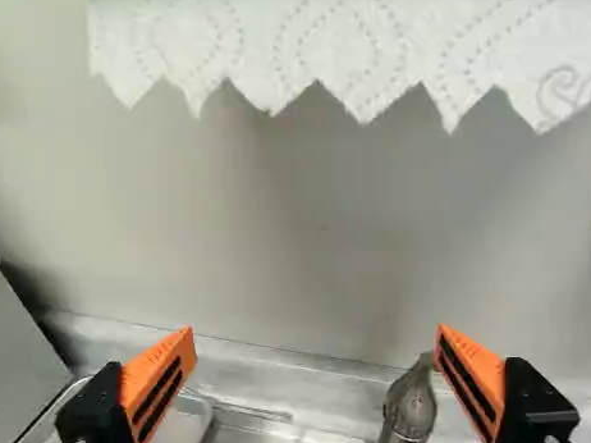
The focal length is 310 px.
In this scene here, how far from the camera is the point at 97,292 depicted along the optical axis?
1.505 ft

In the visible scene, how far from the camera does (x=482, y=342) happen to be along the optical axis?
1.117ft

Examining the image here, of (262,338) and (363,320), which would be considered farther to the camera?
(262,338)

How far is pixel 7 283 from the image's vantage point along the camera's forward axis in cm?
37.6

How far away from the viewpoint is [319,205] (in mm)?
312

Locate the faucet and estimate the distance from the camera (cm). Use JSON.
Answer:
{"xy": [403, 437], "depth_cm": 25.4}

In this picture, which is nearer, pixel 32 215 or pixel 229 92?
pixel 229 92

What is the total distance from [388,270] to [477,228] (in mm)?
96

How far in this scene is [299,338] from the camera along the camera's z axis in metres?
0.41

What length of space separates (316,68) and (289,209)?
24.0cm

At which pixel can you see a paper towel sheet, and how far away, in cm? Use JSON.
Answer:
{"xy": [378, 22], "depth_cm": 8.1}

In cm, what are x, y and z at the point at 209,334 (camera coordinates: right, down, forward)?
(-12.9, 17.0, 44.6)

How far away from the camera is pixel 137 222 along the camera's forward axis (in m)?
0.38

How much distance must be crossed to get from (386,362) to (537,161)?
11.44 inches

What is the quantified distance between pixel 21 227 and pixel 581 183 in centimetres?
63.4

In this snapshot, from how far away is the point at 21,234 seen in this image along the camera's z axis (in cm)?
43.6

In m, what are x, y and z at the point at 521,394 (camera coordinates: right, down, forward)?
(0.084, 0.064, 0.102)

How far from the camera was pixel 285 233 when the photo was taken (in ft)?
1.10
